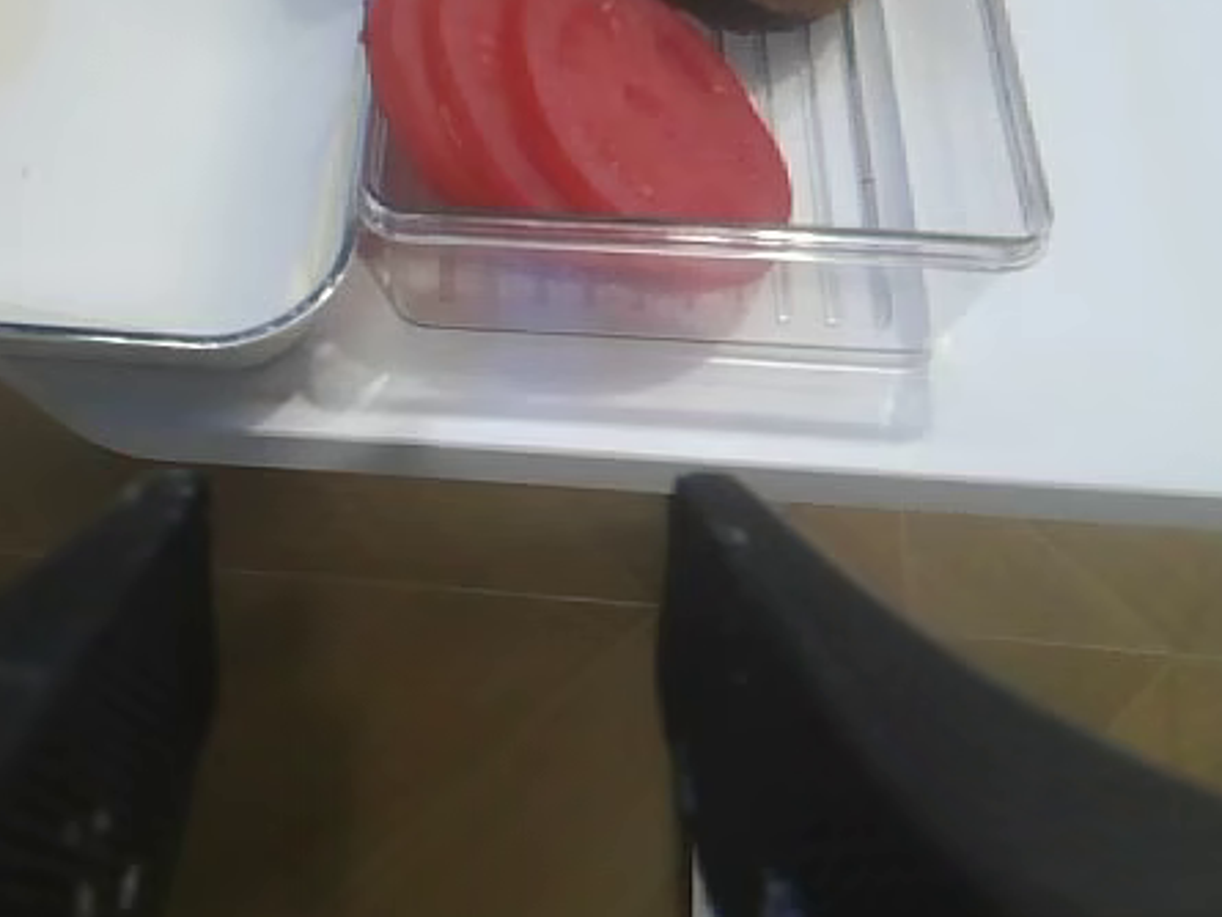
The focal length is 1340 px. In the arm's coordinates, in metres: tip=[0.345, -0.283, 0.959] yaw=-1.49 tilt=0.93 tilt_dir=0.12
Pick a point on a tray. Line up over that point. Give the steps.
Tray: pixel (281, 314)
Spot straight below the gripper: (476, 841)
Offset right in the picture ≈ -0.038 m
Offset up in the picture ≈ 0.096 m
Picture right, in the arm's axes = (cos(yaw), sin(yaw)) = (cos(-1.49), sin(-1.49)) = (0.081, -0.997)
Picture up, in the arm's axes = (-sin(yaw), cos(yaw)) = (0.997, 0.081)
Move = offset right * picture right + offset up * picture up = -0.038 * (0.081, -0.997) + 0.096 * (0.997, 0.081) = (0.093, 0.046) m
Goal = tip + move = (0.345, -0.283) + (0.093, 0.046) = (0.438, -0.237) m
Distance to move = sqrt(0.093^2 + 0.046^2) = 0.104 m
Lined up to begin with (within 0.02 m)? 0.104 >= 0.02, so no
